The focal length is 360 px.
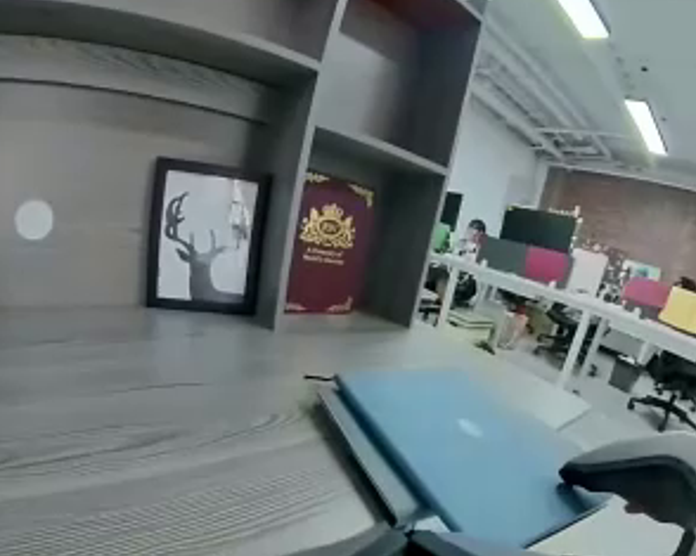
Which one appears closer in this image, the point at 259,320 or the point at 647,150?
the point at 259,320

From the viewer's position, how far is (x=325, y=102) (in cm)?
57.4

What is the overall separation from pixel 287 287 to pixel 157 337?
22.0 cm

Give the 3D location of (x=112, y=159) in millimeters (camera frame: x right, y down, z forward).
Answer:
(-302, -160, 433)

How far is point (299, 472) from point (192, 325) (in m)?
0.29

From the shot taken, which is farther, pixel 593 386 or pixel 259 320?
pixel 593 386

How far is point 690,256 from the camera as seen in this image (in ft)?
10.98

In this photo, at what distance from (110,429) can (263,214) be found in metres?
0.34

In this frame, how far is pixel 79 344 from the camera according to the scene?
33.4cm

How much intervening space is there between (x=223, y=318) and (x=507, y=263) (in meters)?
2.49

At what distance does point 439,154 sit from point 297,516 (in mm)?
570

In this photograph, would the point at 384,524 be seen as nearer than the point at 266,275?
Yes

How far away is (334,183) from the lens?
56.7cm

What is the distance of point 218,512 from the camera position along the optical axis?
0.17 m

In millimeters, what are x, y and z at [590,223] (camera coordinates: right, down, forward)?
(3304, -885, 4355)

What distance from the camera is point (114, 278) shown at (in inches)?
18.25

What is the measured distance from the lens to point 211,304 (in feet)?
1.67

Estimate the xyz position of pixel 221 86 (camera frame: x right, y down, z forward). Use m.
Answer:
(-0.173, -0.263, 0.473)

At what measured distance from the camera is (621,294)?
187.3cm

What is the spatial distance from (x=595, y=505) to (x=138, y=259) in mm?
576

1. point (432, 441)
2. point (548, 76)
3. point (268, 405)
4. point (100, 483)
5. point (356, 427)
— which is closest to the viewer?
point (100, 483)

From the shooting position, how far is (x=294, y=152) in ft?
1.49

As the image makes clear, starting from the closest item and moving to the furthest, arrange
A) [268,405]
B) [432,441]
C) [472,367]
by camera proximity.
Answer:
[432,441] < [268,405] < [472,367]
